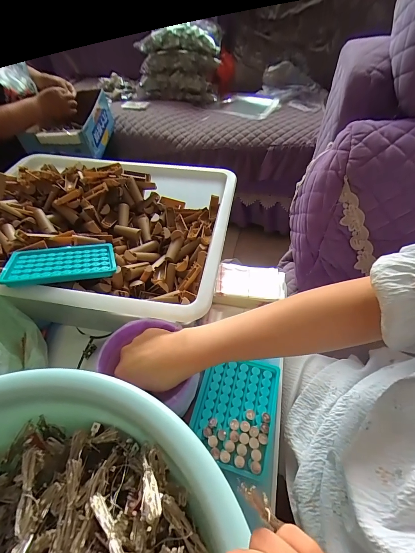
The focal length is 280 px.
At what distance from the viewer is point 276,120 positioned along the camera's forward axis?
1.04 meters

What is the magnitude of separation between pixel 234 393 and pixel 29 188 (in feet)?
1.53

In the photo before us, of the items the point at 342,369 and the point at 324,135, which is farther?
the point at 324,135

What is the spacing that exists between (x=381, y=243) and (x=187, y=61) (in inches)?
45.94

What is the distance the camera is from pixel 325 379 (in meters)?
0.41

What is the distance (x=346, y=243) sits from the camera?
16.76 inches

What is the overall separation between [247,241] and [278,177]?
30.3cm

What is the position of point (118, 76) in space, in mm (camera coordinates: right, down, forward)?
(-396, -891, 1262)

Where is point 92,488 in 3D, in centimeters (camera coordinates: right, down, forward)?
(-9.6, 17.7, 23.7)

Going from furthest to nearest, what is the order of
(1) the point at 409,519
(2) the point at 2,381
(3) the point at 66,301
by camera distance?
(3) the point at 66,301 → (2) the point at 2,381 → (1) the point at 409,519

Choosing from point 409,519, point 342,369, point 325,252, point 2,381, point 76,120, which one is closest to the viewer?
point 409,519

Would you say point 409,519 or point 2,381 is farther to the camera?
point 2,381

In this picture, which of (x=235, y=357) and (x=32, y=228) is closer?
(x=235, y=357)

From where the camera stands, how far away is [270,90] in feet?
3.84

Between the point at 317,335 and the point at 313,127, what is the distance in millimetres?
953

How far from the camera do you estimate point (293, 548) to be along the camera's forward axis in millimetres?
156

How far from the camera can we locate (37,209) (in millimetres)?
450

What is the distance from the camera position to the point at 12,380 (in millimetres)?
255

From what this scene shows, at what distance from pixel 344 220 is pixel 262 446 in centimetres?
31.7

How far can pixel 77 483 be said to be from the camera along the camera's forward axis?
0.791 ft

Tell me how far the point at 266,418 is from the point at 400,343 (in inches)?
6.63

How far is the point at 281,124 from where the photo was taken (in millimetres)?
1025

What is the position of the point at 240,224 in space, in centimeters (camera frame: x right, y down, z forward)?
(15.4, -24.3, 132.0)
